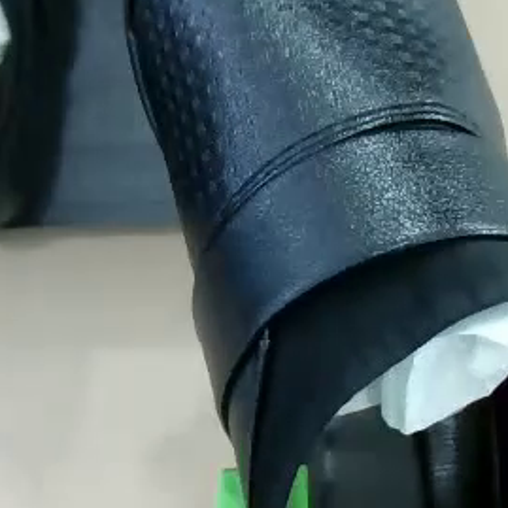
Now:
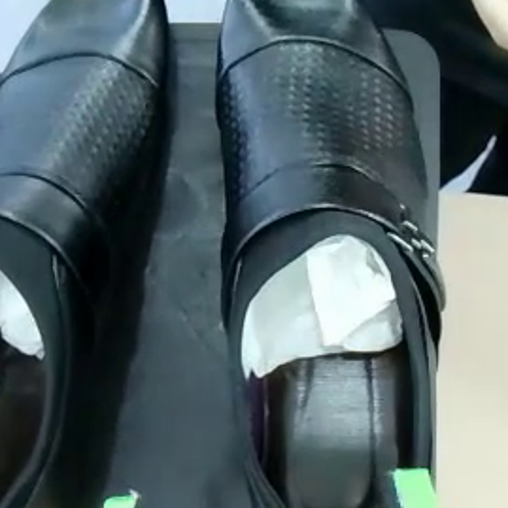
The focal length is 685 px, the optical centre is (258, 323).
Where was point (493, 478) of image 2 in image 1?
hidden
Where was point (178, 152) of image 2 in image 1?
out of view
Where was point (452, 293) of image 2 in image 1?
hidden
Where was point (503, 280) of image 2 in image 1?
hidden
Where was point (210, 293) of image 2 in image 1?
hidden
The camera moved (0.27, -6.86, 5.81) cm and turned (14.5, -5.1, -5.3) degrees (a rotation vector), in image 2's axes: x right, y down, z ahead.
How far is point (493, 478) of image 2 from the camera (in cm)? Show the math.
Match in image 1: hidden, so can't triangulate
Depth ~ 35.8 cm
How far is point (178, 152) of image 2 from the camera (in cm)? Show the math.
Match in image 1: out of view, so can't triangulate
Depth ~ 31.0 cm
